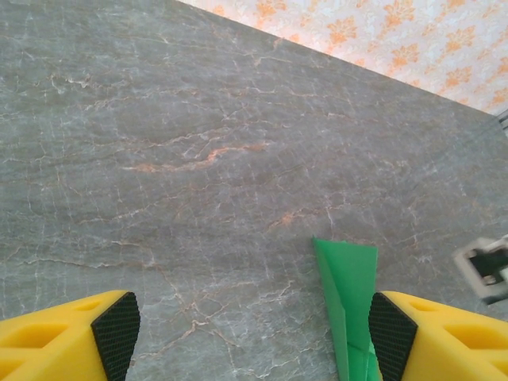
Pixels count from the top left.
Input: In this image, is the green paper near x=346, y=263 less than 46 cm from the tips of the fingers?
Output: yes
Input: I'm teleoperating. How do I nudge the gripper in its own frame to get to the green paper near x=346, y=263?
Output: right: 9.8 cm, then down: 14.1 cm, then forward: 19.5 cm
